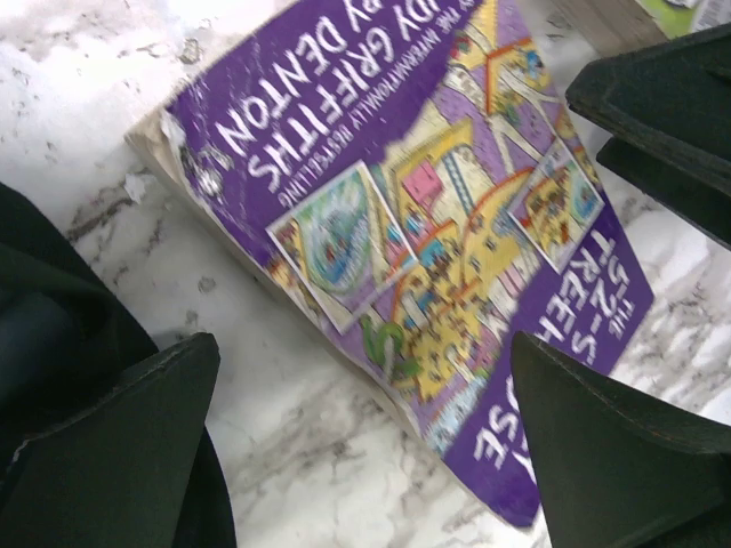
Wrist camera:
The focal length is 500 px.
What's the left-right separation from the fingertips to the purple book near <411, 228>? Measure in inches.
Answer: right 0.6 in
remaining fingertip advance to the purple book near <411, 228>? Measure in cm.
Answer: 3.8 cm
